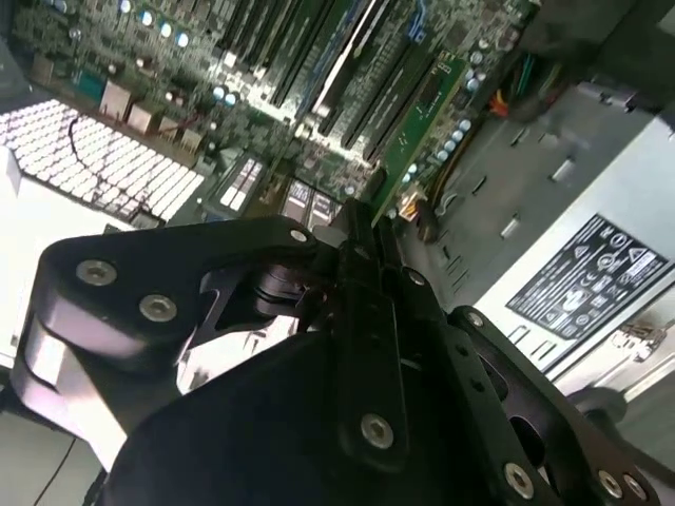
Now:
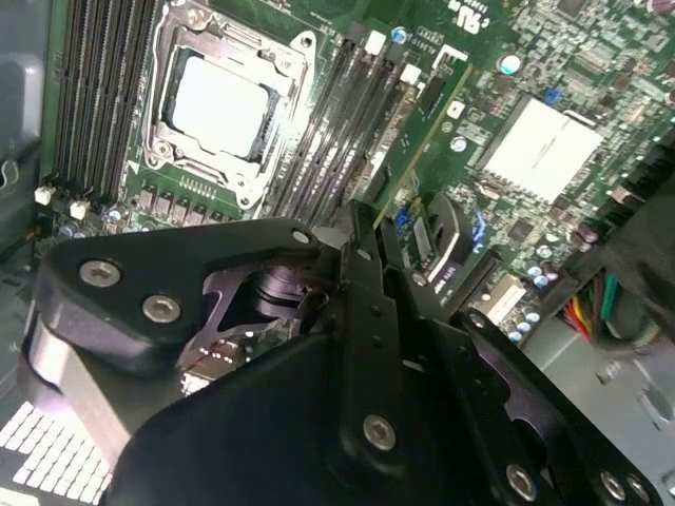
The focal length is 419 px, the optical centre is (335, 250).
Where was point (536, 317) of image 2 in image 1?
[468, 124]
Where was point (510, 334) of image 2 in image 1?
[446, 143]
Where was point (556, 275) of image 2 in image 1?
[485, 75]
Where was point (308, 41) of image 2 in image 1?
out of view
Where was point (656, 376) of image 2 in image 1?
[552, 117]
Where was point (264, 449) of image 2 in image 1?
on the gripper
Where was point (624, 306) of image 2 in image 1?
[535, 81]
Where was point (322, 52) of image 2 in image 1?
out of view
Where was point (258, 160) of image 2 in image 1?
out of view
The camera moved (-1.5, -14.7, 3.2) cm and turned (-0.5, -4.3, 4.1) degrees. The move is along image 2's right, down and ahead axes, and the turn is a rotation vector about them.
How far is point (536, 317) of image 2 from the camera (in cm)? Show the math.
Match in image 1: (468, 124)
Lens distortion: small
Corrected for the turn = (468, 124) rotated by (0.5, 4.3, -4.1) degrees = (494, 106)
Parallax in y = 106 - 317 = -211 px
Pixels from centre = 106 - 250 = -144 px
Depth = (focal length * move down - pixels from centre * move ahead) / parallax = (419 * (-14.7) - (-144) * 3.2) / (-211) = (-6159.3 - (-460.8)) / (-211) = -5698.5 / (-211) = 27.0 cm
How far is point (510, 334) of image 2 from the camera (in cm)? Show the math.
Match in image 1: (446, 143)
Lens distortion: small
Corrected for the turn = (446, 143) rotated by (0.5, 4.3, -4.1) degrees = (472, 128)
Parallax in y = 128 - 334 = -206 px
Pixels from centre = 128 - 250 = -122 px
Depth = (focal length * move down - pixels from centre * move ahead) / parallax = (419 * (-14.7) - (-122) * 3.2) / (-206) = (-6159.3 - (-390.4)) / (-206) = -5768.9 / (-206) = 28.0 cm
